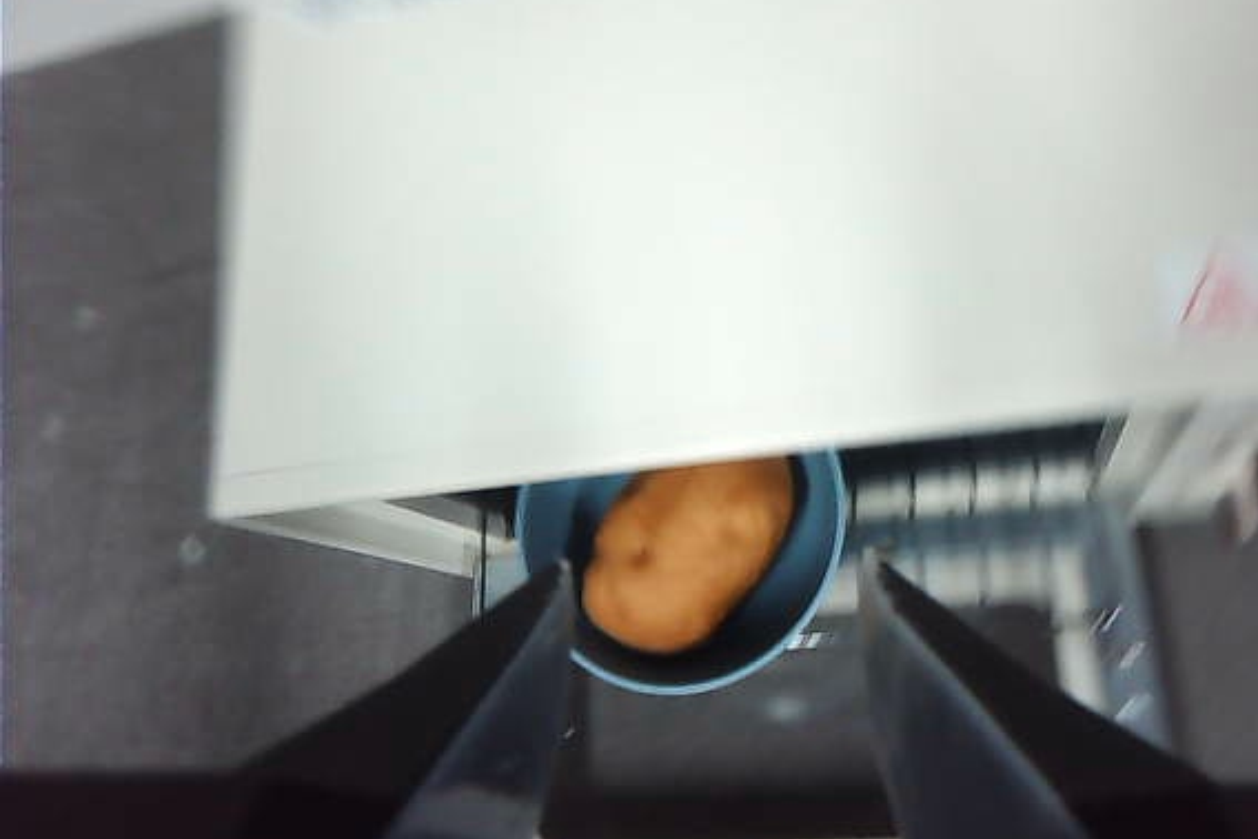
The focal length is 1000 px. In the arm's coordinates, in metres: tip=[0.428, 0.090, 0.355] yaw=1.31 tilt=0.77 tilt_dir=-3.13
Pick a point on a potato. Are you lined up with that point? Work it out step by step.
Potato: at (688, 551)
Going straight down, the gripper lands at: (854, 678)
Error right in the image ≈ -0.063 m
Error up in the image ≈ 0.048 m
Image right, in the arm's axes = (cos(yaw), sin(yaw)) = (cos(1.31), sin(1.31)) = (0.258, 0.966)
Image up, in the arm's axes = (-sin(yaw), cos(yaw)) = (-0.966, 0.258)
Move = error right · image right + error up · image up = -0.063 · (0.258, 0.966) + 0.048 · (-0.966, 0.258) = (-0.063, -0.048) m
New position = tip + move = (0.428, 0.090) + (-0.063, -0.048) = (0.365, 0.042) m
Length of the move = √((-0.063)² + (-0.048)²) = 0.079 m
Lined up (within 0.02 m)? 0.079 ≥ 0.02, so no
